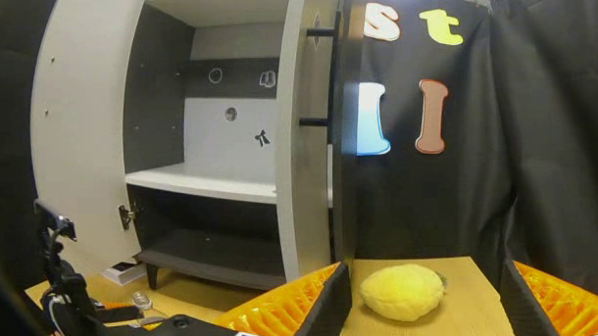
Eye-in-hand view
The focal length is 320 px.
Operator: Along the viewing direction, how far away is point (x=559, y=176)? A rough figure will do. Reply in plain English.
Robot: About 74 centimetres.
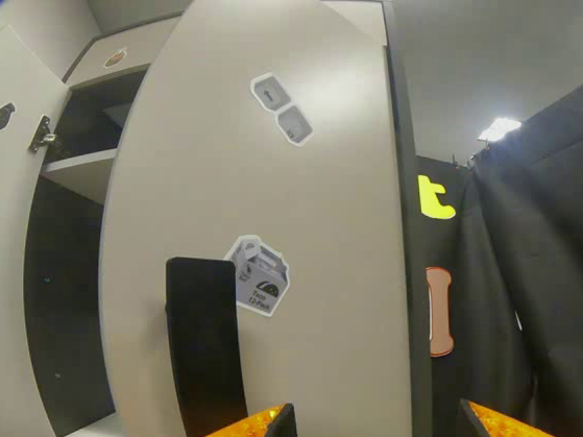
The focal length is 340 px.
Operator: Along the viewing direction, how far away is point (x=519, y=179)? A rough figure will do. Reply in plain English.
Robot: About 97 centimetres.
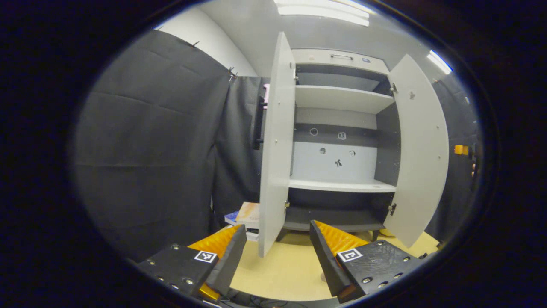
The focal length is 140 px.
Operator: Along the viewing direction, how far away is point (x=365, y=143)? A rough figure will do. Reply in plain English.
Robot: About 69 centimetres.
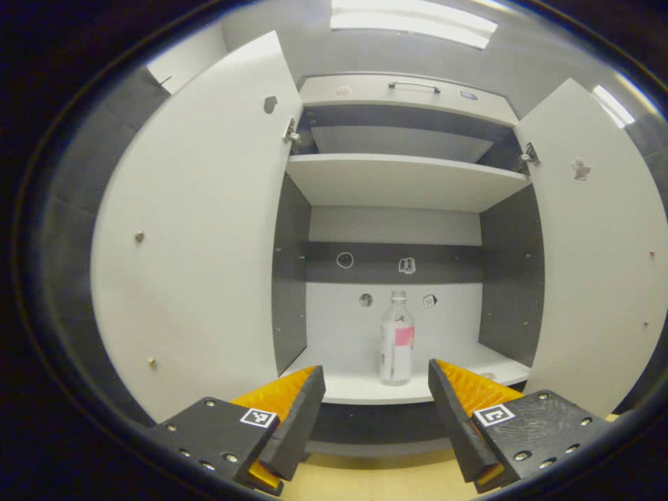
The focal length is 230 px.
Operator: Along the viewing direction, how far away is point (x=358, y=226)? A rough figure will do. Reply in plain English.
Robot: About 60 centimetres.
